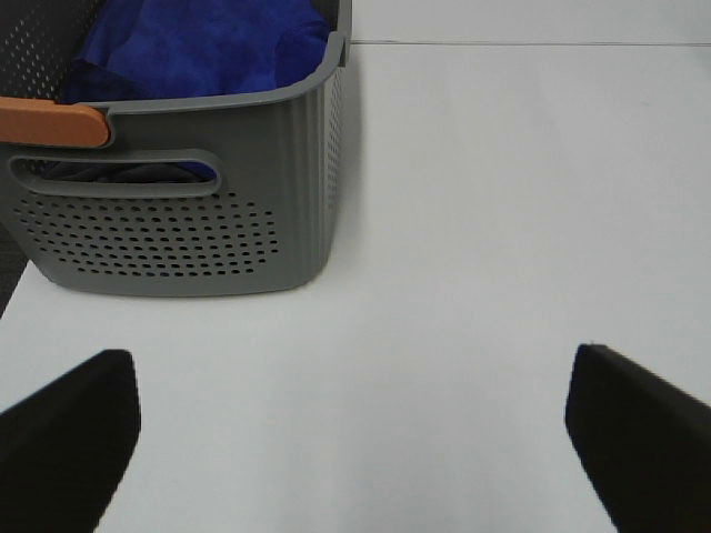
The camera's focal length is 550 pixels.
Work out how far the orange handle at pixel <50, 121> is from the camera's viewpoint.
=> 11.1 inches.
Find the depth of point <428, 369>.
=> 15.3 inches.
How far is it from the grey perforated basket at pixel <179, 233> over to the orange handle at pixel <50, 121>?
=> 4.1 inches.
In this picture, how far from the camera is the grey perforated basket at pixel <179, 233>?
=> 14.2 inches.
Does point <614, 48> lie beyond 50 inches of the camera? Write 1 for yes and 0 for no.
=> 0
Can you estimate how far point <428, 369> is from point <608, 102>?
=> 15.7 inches.
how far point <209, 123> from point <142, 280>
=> 6.4 inches.
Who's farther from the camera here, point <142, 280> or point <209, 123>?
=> Point <142, 280>.
